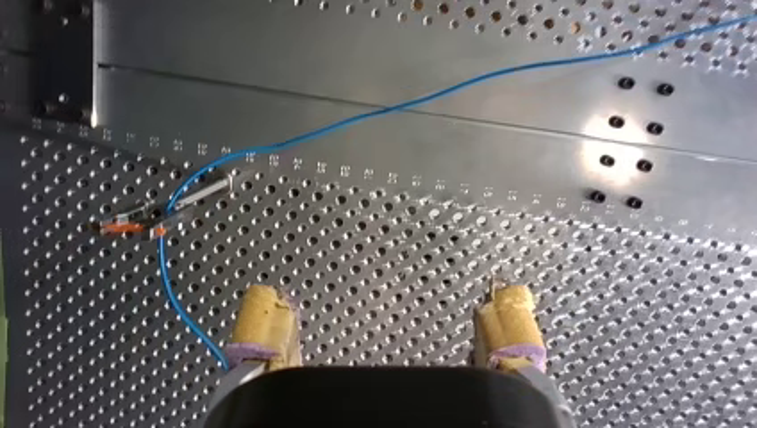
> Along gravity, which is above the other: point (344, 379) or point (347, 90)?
Point (344, 379)
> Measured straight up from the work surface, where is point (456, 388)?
About 36.2 centimeters
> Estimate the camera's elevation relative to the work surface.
About 43.9 centimeters
